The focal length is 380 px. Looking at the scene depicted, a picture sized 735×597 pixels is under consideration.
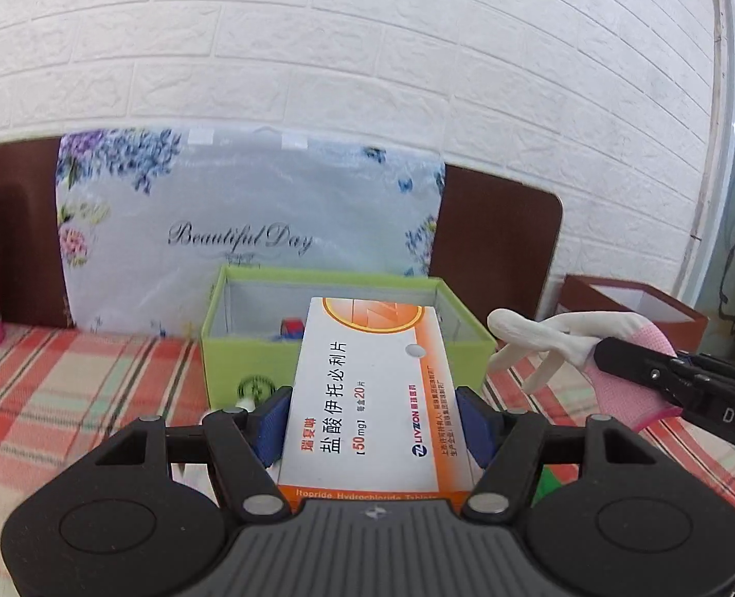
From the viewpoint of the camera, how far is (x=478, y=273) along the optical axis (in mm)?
520

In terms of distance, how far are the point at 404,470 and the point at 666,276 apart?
895mm

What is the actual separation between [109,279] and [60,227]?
0.317ft

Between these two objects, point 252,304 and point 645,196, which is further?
point 645,196

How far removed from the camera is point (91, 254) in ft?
1.237

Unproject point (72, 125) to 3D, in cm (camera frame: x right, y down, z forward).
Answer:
(-36.5, -21.3, 32.9)

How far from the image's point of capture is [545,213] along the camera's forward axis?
511 mm

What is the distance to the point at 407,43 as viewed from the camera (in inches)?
15.54

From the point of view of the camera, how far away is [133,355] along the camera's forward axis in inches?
15.08

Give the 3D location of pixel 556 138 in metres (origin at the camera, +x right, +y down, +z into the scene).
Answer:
(0.285, -0.242, 0.490)

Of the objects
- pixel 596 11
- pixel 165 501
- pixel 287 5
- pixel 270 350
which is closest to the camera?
pixel 165 501

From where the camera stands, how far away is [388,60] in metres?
0.400

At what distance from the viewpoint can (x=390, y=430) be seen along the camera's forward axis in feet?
0.413

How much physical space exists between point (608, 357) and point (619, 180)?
20.89 inches

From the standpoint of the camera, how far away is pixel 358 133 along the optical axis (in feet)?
1.415

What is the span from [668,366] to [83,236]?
0.562 m

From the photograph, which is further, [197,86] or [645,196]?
[645,196]

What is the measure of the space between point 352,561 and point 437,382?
0.103 m

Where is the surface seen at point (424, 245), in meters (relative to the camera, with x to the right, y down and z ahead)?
(0.072, -0.068, 0.484)

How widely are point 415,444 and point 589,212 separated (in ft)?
1.959

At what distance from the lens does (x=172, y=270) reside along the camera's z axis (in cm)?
41.6

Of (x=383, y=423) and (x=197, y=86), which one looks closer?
(x=383, y=423)

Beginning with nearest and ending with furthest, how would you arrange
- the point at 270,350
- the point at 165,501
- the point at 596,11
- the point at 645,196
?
1. the point at 165,501
2. the point at 270,350
3. the point at 596,11
4. the point at 645,196
